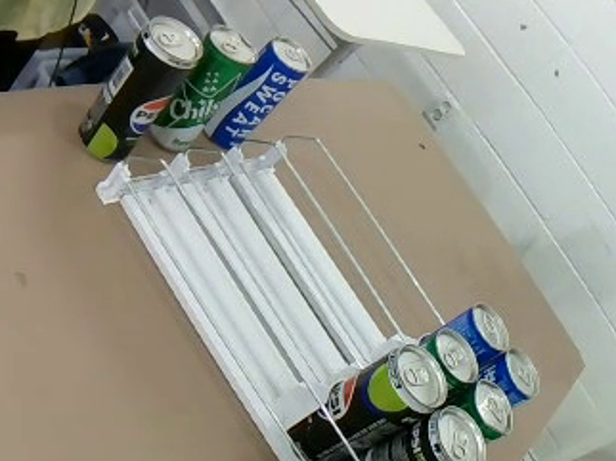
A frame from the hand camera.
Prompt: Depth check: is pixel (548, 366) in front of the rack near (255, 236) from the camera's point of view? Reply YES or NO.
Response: NO

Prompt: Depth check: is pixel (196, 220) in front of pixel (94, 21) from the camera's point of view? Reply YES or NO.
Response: YES

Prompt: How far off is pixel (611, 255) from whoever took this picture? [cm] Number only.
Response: 194

